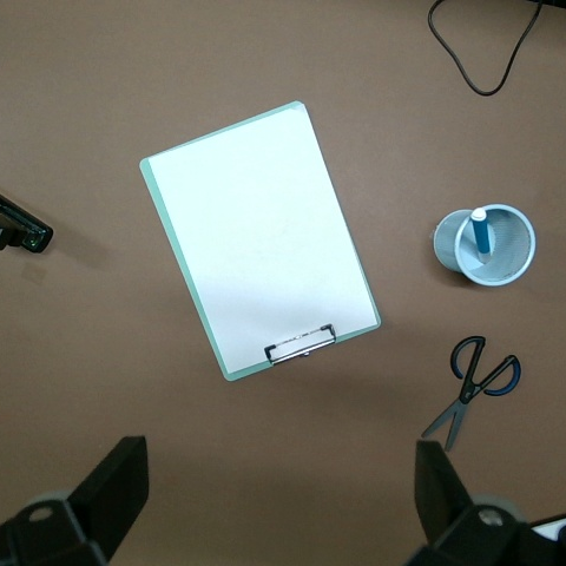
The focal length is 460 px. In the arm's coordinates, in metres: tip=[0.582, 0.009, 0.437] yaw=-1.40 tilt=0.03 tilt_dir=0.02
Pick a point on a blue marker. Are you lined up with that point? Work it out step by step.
Blue marker: pixel (479, 217)
Going straight down, the gripper lands at: (302, 303)
Offset right in the image ≈ 0.188 m
Offset up in the image ≈ 0.101 m
Image right, in the arm's axes = (cos(yaw), sin(yaw)) = (cos(-1.40), sin(-1.40)) = (0.170, -0.985)
Image up, in the arm's axes = (-sin(yaw), cos(yaw)) = (0.985, 0.170)
Move = offset right · image right + offset up · image up = 0.188 · (0.170, -0.985) + 0.101 · (0.985, 0.170) = (0.131, -0.168) m
Target = tip + move = (0.582, 0.009) + (0.131, -0.168) = (0.713, -0.159) m
Distance to move = √(0.131² + (-0.168)²) = 0.213 m
Lined up (within 0.02 m)? 0.213 ≥ 0.02, so no
